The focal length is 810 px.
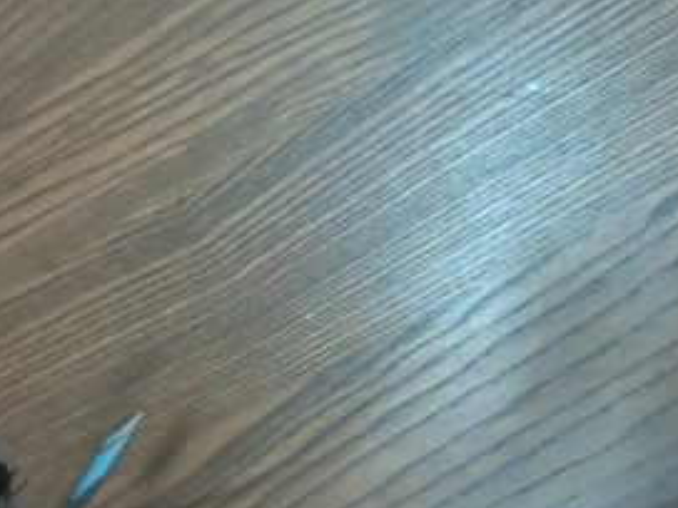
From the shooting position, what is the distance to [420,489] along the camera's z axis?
0.317m

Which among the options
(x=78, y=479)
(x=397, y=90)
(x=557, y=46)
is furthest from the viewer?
(x=78, y=479)

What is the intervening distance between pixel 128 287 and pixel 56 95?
0.302 feet

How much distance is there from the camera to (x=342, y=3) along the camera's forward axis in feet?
1.054

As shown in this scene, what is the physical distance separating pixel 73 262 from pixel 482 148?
0.185 meters

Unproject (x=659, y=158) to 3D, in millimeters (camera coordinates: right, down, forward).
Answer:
(117, -35, 283)

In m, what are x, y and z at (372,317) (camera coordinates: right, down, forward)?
(0.014, 0.024, 0.321)

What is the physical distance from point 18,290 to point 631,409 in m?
0.264

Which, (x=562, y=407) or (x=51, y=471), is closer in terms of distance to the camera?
(x=562, y=407)

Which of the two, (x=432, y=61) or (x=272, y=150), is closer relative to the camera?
(x=432, y=61)

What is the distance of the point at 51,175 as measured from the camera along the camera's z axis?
1.207ft

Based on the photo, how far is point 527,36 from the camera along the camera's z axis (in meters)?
0.297

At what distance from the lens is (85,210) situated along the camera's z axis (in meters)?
0.363

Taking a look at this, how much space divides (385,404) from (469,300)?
0.174 ft

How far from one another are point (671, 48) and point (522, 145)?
6.5cm

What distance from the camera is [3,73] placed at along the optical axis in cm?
37.5

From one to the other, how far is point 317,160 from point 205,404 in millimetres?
111

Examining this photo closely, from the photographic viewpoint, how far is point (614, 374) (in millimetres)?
292

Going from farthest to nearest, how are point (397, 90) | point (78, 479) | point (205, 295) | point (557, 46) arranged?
point (78, 479)
point (205, 295)
point (397, 90)
point (557, 46)

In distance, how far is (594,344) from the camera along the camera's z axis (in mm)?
294

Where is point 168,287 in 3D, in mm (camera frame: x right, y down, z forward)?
(-70, 13, 350)

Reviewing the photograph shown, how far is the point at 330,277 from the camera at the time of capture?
0.327 meters
